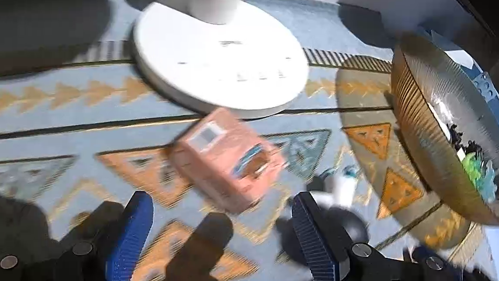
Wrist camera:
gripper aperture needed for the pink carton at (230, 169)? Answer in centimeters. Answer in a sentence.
Edge to edge, the pink carton at (230, 169) spans 5.8 centimeters.
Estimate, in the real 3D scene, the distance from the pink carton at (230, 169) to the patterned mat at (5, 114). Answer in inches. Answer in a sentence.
The actual distance between the pink carton at (230, 169) and the patterned mat at (5, 114) is close to 6.3 inches.
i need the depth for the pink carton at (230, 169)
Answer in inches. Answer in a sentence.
The pink carton at (230, 169) has a depth from the camera of 5.9 inches.
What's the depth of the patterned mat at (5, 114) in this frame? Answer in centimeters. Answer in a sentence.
In camera coordinates, the patterned mat at (5, 114) has a depth of 14.4 centimeters.
